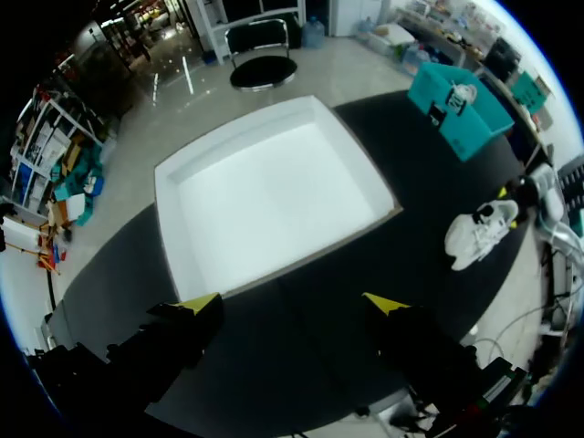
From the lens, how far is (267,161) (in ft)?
1.34

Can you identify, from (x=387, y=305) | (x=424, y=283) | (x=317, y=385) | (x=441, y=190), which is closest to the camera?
(x=387, y=305)

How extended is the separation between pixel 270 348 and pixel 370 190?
35.7 cm

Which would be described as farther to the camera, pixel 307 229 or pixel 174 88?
pixel 174 88

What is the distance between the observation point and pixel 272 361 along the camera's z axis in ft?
1.01

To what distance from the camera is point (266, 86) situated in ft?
2.52

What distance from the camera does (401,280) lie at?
331 mm

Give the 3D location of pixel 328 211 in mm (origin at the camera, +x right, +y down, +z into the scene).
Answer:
(69, -25, 374)

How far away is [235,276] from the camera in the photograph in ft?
1.17

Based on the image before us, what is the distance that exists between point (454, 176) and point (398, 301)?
36.9cm

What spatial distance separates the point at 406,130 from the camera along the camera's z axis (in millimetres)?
415

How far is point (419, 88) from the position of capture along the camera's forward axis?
0.38 meters

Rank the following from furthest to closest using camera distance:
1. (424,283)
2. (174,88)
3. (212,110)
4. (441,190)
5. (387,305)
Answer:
(174,88), (212,110), (441,190), (424,283), (387,305)

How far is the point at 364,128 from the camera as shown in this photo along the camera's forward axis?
41.9 cm

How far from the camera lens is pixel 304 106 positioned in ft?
1.18

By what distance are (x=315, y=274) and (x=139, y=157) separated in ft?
3.92

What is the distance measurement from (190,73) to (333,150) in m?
1.47

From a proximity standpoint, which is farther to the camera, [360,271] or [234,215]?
[234,215]

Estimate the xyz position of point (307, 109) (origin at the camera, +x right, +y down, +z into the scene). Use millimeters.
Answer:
(34, -255, 377)

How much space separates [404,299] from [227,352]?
377 mm

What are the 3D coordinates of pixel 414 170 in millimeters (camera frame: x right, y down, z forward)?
(293, -129, 385)

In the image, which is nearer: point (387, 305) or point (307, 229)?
point (387, 305)

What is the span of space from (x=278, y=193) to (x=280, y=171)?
53mm
